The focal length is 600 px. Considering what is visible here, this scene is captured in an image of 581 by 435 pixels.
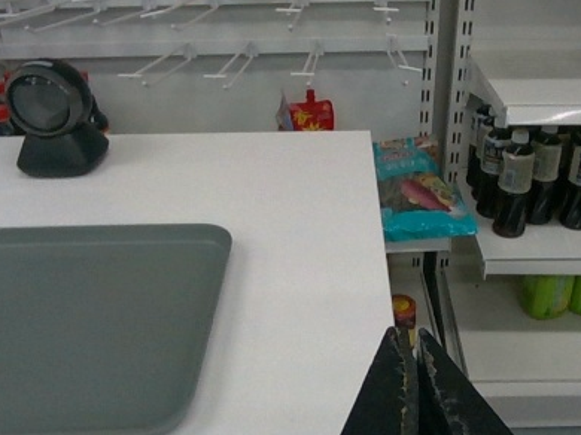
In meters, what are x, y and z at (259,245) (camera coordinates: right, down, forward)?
(-0.029, 0.027, 0.593)

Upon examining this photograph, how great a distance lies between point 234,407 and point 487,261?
0.757m

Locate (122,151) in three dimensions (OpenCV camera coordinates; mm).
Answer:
(-217, -87, 804)

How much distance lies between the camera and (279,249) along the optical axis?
1.913 ft

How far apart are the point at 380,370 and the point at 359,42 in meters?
1.187

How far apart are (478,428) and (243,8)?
3.938 feet

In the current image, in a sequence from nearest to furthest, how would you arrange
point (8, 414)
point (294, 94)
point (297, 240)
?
point (8, 414)
point (297, 240)
point (294, 94)

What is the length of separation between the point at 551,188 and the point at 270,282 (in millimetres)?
764

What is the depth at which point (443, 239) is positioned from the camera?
1024mm

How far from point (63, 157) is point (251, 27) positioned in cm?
59.0

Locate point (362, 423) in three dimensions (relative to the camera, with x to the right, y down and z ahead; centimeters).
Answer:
(0.9, 2.6, 7.6)

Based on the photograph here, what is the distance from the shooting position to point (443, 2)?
1168 mm

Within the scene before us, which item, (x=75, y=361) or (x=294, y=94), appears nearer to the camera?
(x=75, y=361)

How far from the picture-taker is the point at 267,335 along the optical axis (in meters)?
0.479

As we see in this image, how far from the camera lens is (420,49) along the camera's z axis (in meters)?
1.200

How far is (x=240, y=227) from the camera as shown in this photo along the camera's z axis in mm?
623

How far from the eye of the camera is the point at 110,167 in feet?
2.493

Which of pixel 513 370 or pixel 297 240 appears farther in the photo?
pixel 513 370

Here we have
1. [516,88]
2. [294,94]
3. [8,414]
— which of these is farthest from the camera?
[294,94]

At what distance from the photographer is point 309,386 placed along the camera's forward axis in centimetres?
43.0

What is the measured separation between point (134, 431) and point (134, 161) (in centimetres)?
43.8

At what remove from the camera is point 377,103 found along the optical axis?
127.7 centimetres

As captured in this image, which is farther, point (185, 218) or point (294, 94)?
point (294, 94)
